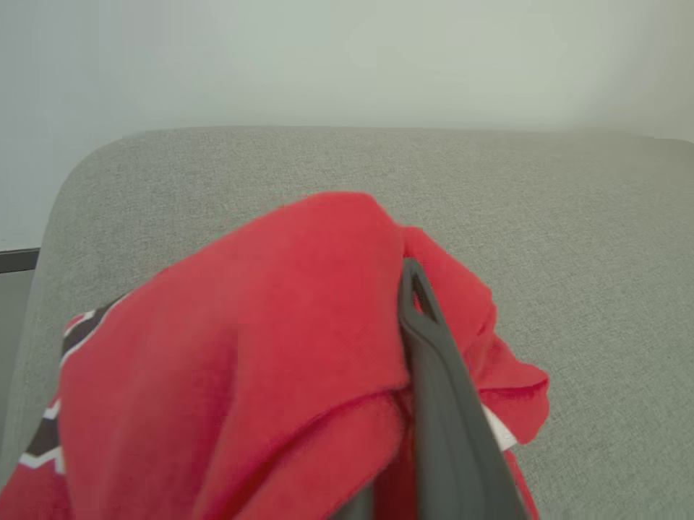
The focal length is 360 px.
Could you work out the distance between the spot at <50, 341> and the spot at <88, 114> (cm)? 34.8
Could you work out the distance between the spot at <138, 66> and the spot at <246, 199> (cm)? 26.9
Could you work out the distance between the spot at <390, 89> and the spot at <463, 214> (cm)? 26.0
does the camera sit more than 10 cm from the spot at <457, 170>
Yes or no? Yes
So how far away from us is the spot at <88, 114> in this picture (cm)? 42.5
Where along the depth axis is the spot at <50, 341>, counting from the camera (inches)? 7.4
